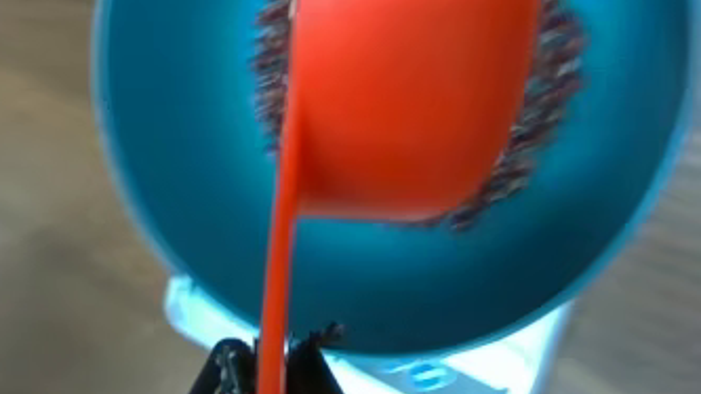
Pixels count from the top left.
What distance is the point at column 47, row 249 from the camera at? In millimeters, please.
Answer:
It's roughly 355 millimeters from the lens.
Which is farther out, the point at column 321, row 357 or the point at column 567, row 131?
Answer:
The point at column 567, row 131.
Range to the point at column 409, row 241? In millimeters, please.
Answer:
The depth is 236 millimeters.
Can you see whether the point at column 3, row 258 or the point at column 215, row 114 is farther from the camera?
Answer:
The point at column 3, row 258 sits farther back.
Can you tell if the point at column 234, row 255 is more than 270 millimeters away from the camera? Reply YES or NO.
Answer:
NO
how far between the point at column 47, row 249 and the point at column 234, row 255
In millimeters, please.
Answer:
About 187 millimeters.
